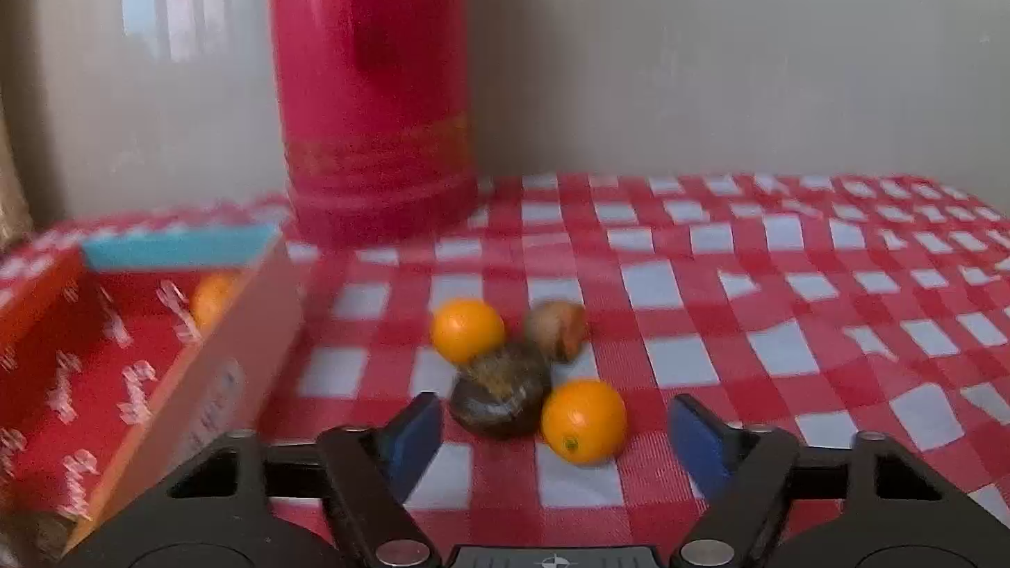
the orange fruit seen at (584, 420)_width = 3.1 cm.
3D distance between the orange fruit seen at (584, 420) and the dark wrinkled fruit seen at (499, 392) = 3.6 cm.
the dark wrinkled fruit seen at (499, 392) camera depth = 19.4 cm.
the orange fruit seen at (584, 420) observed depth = 17.8 cm.
